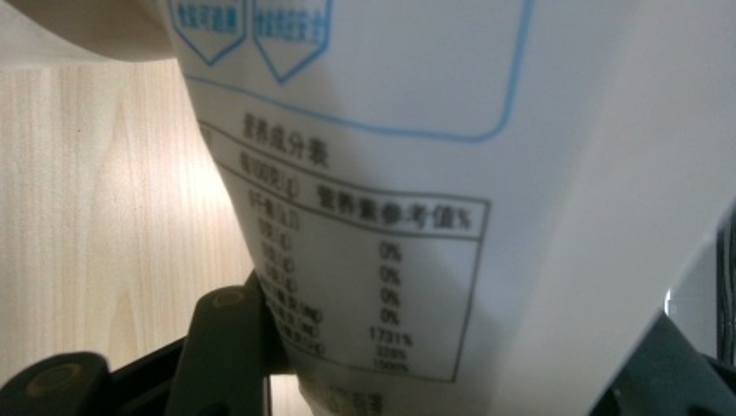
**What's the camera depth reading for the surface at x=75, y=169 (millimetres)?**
139

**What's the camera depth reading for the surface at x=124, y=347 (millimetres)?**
162

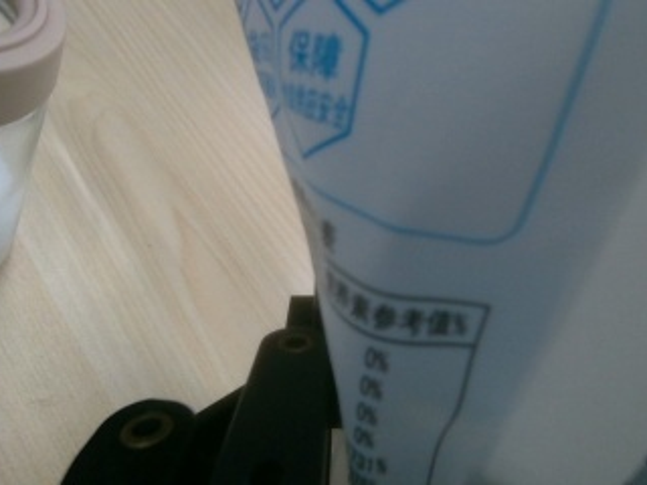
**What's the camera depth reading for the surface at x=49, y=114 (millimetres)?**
207

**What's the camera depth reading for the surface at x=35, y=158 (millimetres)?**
189

